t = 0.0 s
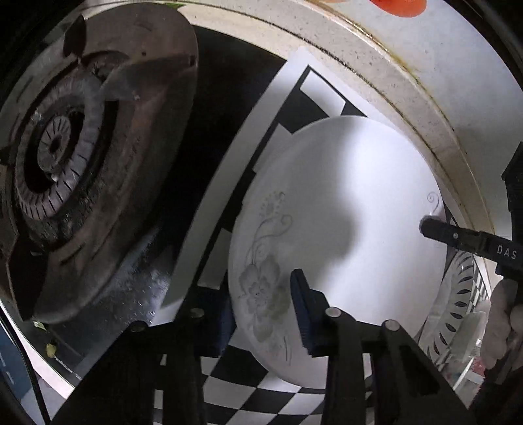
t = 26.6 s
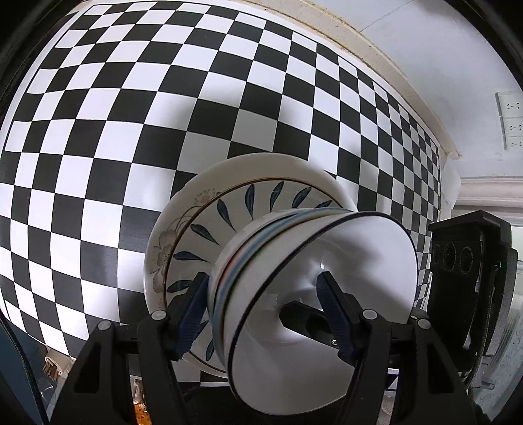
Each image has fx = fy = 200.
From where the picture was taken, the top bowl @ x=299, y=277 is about 146 millimeters away.
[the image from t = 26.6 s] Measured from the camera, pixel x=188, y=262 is 126 millimeters away.
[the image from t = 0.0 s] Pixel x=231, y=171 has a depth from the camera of 130 millimeters.
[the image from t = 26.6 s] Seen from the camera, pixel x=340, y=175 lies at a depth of 219 millimeters.
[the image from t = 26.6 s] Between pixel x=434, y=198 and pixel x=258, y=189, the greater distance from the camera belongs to pixel x=434, y=198.
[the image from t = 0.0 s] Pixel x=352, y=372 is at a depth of 44 millimeters.
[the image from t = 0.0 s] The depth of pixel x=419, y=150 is 210 millimeters.
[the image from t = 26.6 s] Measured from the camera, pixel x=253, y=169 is 134 millimeters away.
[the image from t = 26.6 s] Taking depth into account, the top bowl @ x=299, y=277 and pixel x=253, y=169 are 87 millimeters apart.
